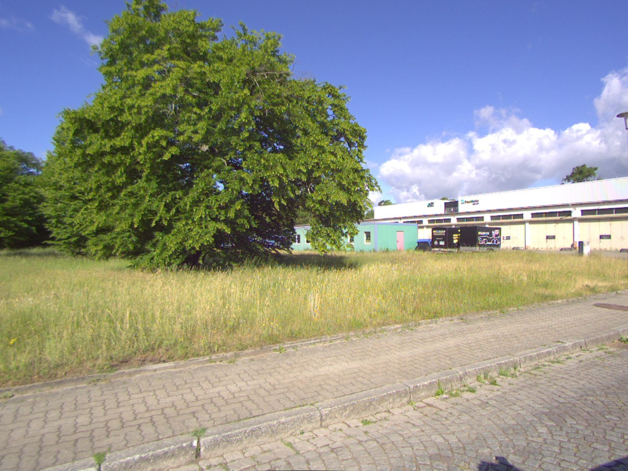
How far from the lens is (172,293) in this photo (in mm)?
6785

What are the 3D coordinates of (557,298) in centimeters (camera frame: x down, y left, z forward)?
(139, -556, 897)

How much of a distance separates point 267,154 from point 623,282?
11.2 m

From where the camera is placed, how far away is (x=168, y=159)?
15402mm

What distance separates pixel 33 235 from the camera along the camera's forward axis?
49156 mm

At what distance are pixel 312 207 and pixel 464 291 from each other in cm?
617

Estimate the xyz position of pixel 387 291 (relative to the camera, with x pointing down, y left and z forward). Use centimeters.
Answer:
(108, -147, 778)

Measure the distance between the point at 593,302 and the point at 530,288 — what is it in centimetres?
123

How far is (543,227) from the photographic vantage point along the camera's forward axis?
51872 mm

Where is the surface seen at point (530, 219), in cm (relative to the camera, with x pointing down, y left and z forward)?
(-211, -2943, 5329)

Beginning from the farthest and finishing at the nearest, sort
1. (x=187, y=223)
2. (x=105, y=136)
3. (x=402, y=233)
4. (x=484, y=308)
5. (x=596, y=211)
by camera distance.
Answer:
(x=596, y=211) → (x=402, y=233) → (x=105, y=136) → (x=187, y=223) → (x=484, y=308)

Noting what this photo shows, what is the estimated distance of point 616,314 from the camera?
300 inches

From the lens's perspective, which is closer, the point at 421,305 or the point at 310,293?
the point at 421,305

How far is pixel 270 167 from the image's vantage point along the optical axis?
12.5 metres

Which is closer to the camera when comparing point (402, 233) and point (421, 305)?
point (421, 305)

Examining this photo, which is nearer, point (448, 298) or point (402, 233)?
point (448, 298)

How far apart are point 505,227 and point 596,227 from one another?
37.1 ft

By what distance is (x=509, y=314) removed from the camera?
24.2ft

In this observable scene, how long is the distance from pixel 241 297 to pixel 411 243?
35179mm

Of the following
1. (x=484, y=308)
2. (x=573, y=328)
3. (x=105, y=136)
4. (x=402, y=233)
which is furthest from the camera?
(x=402, y=233)

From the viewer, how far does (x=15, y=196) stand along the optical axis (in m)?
41.1

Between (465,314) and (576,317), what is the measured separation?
6.72ft

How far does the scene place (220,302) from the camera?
23.0 ft
